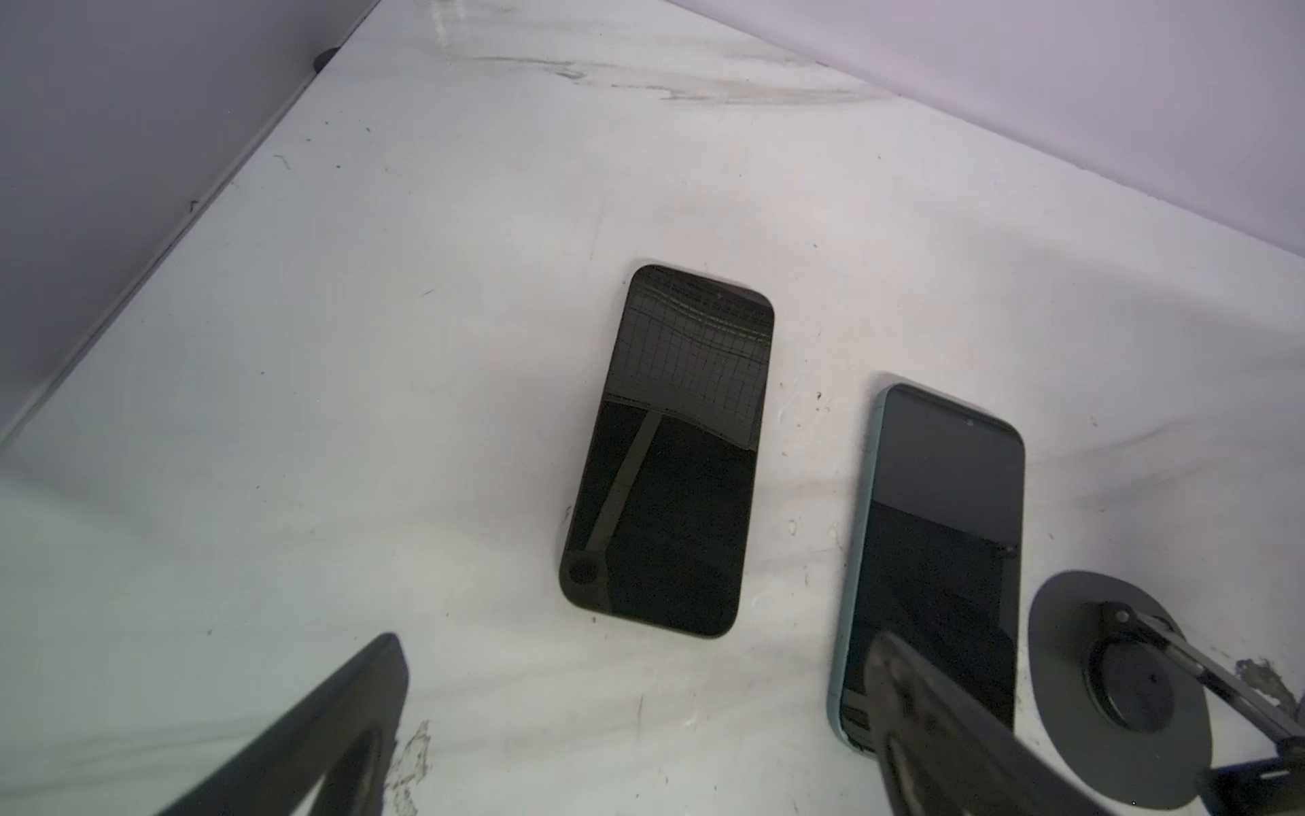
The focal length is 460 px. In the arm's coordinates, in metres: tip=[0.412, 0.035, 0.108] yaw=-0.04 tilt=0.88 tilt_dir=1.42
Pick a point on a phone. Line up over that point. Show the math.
Phone: at (663, 502)
Spot straight below the gripper: (607, 643)
Offset right in the image ≈ 0.022 m
Offset up in the image ≈ 0.050 m
Image right, in the arm's axes = (cos(yaw), sin(yaw)) = (cos(-0.04), sin(-0.04)) = (0.999, -0.040)
Image up, in the arm's axes = (-sin(yaw), cos(yaw)) = (0.040, 0.999)
Move = offset right * image right + offset up * image up = 0.022 * (0.999, -0.040) + 0.050 * (0.040, 0.999) = (0.024, 0.049) m
New position = tip + move = (0.412, 0.035) + (0.024, 0.049) = (0.436, 0.084) m
Distance to move = sqrt(0.024^2 + 0.049^2) = 0.055 m
Lined up already (within 0.02 m)? 0.055 >= 0.02, so no
